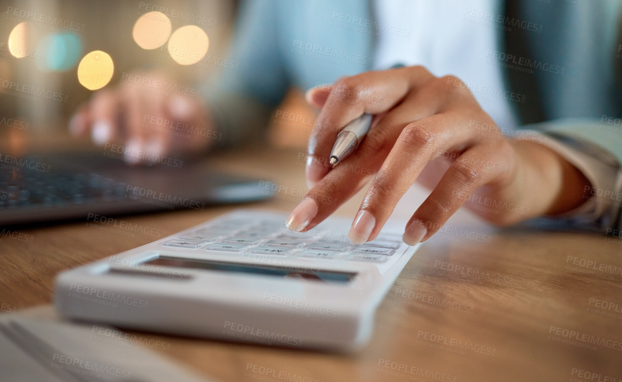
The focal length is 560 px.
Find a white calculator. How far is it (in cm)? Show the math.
Position in the image: (243, 282)
Edge pixels: (57, 289), (397, 274)
Size in pixels = √((397 - 57)² + (289 - 274)²) = 340 px
Actual size ≈ 10.0 cm
Depth = focal length × actual size / size in pixels = 560 × 10.0 / 340 = 16.5 cm
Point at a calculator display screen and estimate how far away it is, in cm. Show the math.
Position in the image: (257, 269)
Edge pixels: (143, 263), (354, 276)
Size in pixels = √((354 - 143)² + (276 - 263)²) = 211 px
Actual size ≈ 6.8 cm
Depth = focal length × actual size / size in pixels = 560 × 6.8 / 211 = 18.0 cm
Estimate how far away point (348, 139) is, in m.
0.256
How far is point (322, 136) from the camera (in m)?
0.262
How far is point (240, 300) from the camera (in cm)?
15.6
